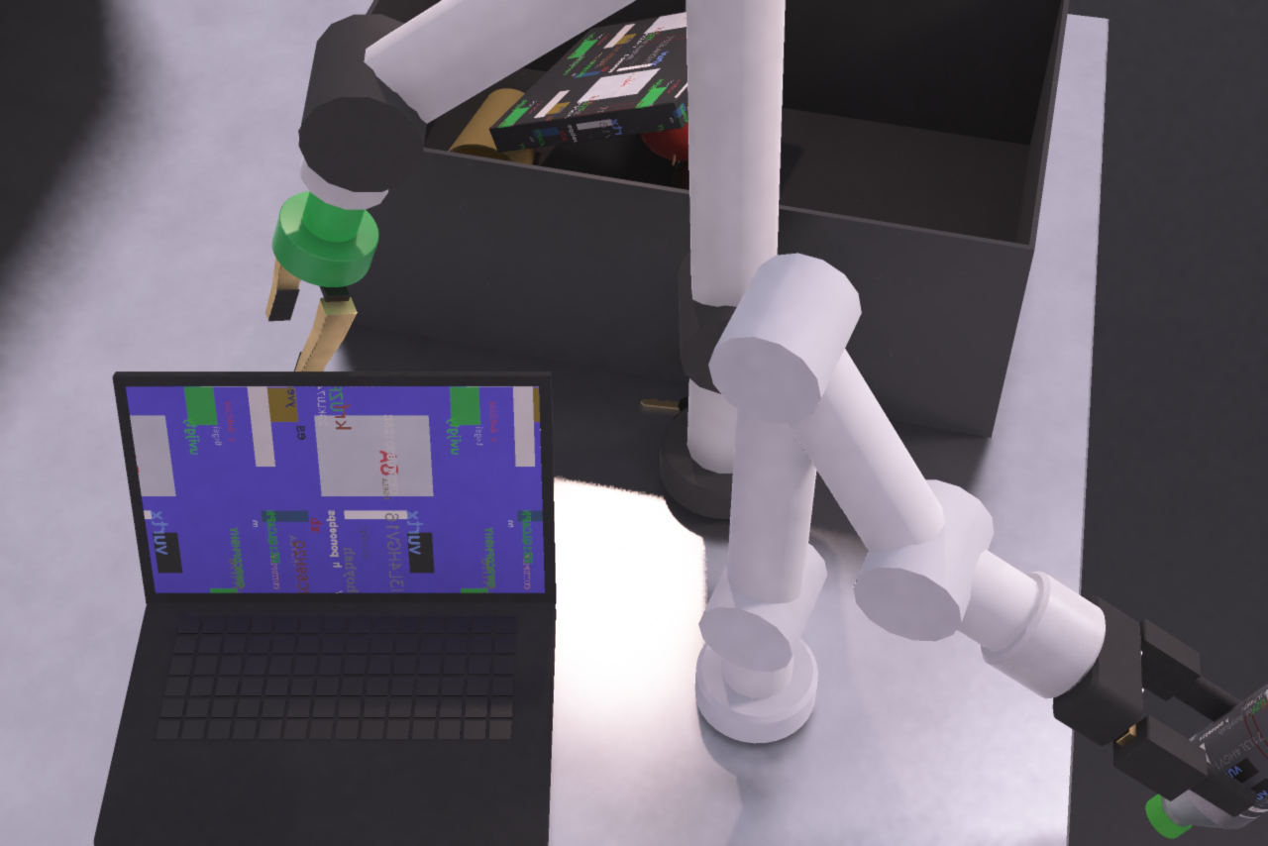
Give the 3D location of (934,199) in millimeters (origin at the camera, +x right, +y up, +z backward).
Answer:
(292, 217, -1717)

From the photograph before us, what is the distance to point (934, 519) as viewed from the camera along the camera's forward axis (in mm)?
1090

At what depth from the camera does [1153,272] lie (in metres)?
2.590

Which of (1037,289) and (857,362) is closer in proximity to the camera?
(857,362)

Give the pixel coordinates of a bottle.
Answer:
(1230,755)

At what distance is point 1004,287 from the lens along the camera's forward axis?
138.8 centimetres

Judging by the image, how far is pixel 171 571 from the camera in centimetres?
137.6

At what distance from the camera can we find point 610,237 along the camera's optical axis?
1.451 meters

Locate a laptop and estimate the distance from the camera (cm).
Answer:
(338,610), 138.4 cm

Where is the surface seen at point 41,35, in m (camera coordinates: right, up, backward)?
(-0.637, 0.417, -1.898)

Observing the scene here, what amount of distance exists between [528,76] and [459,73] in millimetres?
710

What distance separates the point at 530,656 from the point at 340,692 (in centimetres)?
14.6

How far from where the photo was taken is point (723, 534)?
1449 mm

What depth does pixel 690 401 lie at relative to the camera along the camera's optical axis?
1417mm

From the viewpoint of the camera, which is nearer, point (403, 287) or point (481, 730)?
point (481, 730)

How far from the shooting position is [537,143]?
1.586 meters

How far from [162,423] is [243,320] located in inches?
12.19

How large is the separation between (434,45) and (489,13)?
0.046 m
